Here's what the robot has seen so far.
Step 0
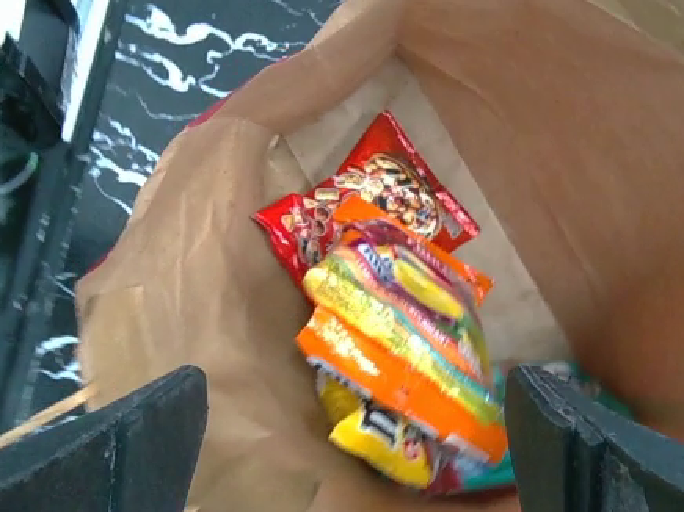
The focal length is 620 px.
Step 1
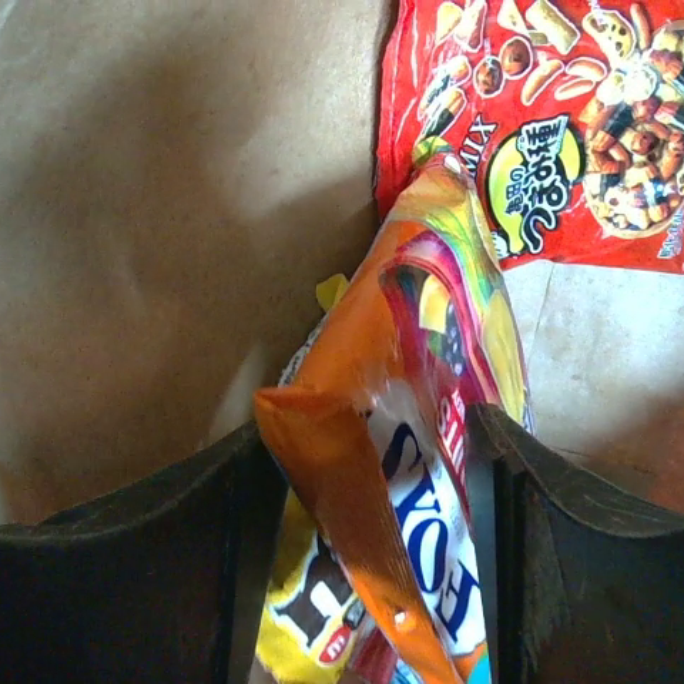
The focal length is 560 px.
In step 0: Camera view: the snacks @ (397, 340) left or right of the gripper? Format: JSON {"answer": "right"}
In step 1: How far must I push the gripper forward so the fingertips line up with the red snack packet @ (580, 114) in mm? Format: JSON {"answer_mm": 100}
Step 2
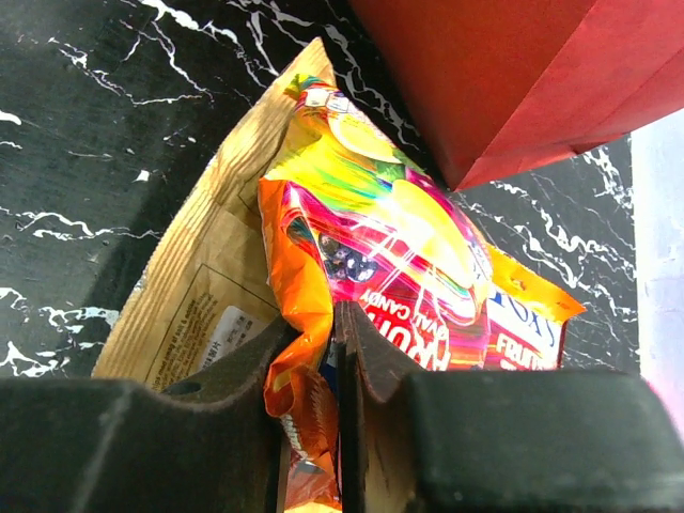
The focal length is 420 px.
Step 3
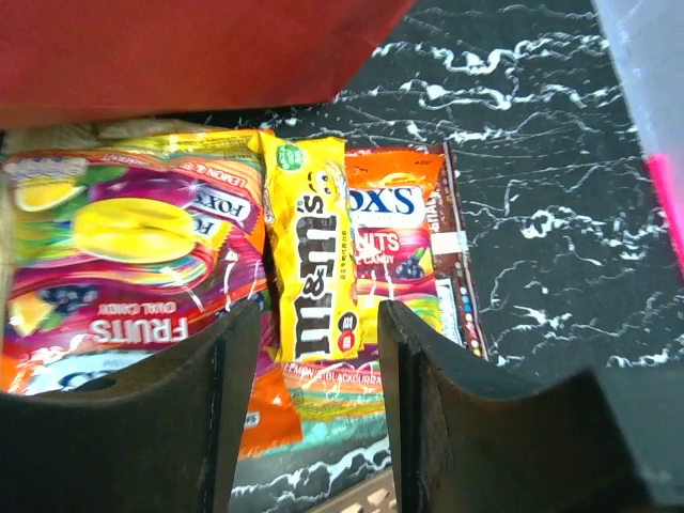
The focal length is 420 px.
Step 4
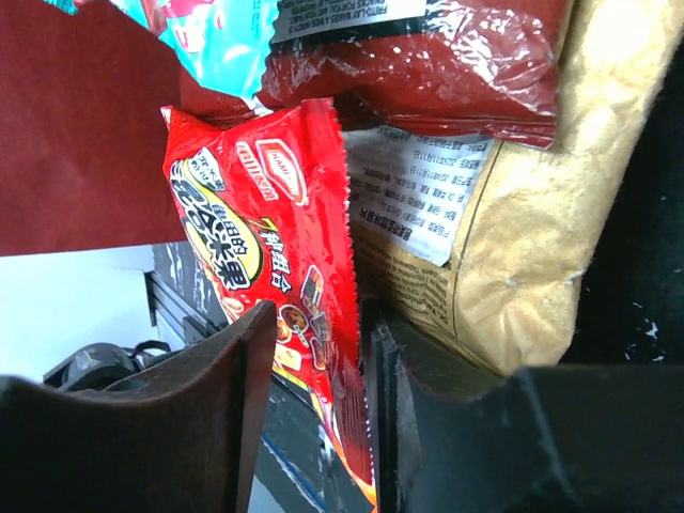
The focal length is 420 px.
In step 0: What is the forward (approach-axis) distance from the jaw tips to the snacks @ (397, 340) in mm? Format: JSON {"answer_mm": 114}
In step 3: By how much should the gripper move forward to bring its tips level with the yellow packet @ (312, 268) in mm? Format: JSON {"answer_mm": 48}
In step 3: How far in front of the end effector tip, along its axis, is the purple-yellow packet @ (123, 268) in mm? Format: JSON {"answer_mm": 35}
